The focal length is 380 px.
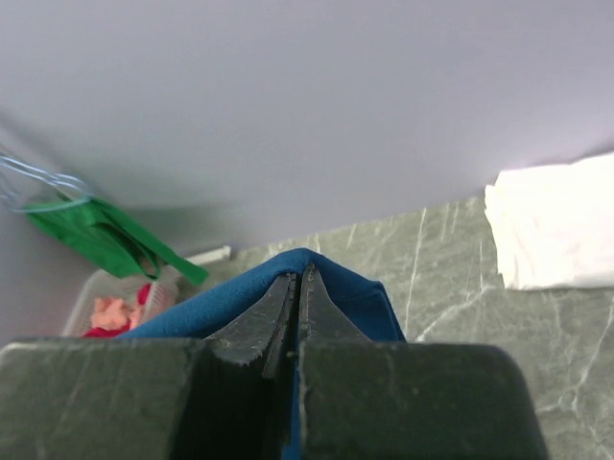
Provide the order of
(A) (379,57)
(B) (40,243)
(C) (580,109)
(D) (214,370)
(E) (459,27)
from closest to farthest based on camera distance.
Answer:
(D) (214,370) → (E) (459,27) → (A) (379,57) → (C) (580,109) → (B) (40,243)

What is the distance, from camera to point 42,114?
0.635 meters

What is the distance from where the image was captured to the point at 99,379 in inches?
1.26

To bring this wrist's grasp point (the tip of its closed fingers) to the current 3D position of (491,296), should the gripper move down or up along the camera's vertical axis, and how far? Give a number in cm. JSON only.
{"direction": "down", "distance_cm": 9.3}

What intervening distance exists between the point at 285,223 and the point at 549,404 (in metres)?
0.567

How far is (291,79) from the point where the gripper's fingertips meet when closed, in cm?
47.4

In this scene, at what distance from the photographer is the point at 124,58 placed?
545 millimetres

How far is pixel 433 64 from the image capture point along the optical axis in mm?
527

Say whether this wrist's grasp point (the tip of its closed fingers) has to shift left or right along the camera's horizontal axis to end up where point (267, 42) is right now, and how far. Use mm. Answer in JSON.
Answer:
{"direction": "left", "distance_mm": 60}

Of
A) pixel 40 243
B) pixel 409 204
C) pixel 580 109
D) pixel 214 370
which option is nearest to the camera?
pixel 214 370

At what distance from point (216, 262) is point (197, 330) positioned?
801 millimetres

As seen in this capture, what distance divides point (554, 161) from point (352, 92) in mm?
382

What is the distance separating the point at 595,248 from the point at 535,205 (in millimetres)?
113

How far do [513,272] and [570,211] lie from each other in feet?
0.439

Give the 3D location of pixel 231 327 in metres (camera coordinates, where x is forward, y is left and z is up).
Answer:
(0.088, 0.019, -0.023)

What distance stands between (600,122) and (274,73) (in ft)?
1.671

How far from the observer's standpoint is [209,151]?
26.85 inches

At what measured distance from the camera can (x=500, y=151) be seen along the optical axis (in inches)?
25.34

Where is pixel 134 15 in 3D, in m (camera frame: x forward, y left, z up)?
(0.493, 0.238, 0.281)

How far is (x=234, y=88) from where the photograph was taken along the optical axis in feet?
1.887

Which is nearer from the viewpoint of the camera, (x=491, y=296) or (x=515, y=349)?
(x=515, y=349)

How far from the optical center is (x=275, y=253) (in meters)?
0.872

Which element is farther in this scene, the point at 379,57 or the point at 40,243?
the point at 40,243

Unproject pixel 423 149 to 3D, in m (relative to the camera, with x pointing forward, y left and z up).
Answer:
(0.651, -0.188, 0.135)

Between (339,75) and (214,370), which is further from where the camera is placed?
(339,75)

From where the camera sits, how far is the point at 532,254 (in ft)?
1.965

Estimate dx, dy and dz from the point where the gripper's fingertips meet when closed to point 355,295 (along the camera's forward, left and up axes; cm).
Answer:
(0.7, -2.2, -0.9)
